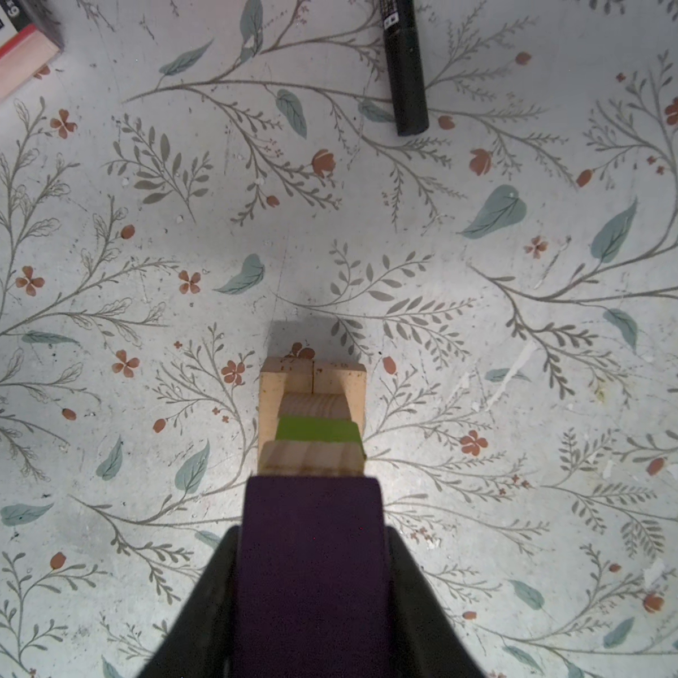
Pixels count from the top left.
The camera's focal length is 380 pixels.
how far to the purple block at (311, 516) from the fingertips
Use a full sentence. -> The distance separating the purple block at (311, 516) from the fingertips is 2.1 centimeters.
